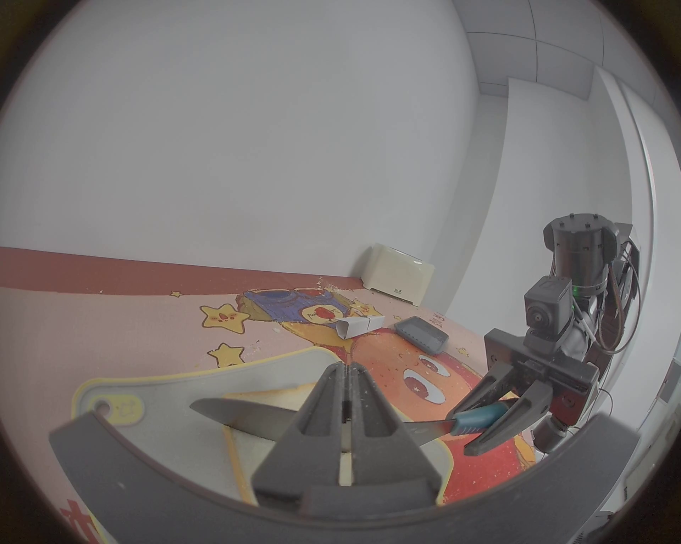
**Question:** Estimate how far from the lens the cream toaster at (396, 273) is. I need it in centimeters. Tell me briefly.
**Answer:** I'd estimate 60.6 cm.

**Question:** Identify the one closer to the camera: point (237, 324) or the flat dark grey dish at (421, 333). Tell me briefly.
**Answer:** Pretty sure it's point (237, 324).

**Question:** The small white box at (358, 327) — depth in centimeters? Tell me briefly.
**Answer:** Around 28.0 cm.

